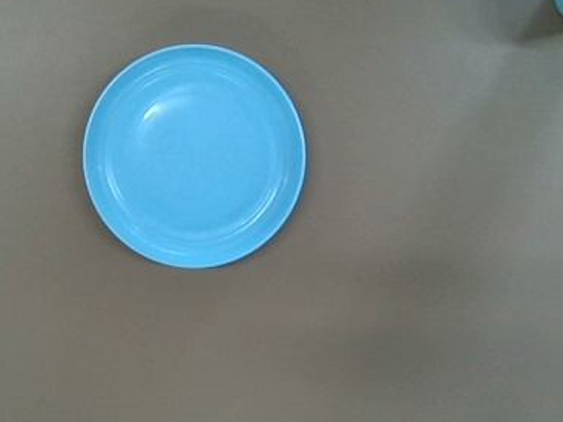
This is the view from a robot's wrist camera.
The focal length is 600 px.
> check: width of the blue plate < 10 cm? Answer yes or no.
No
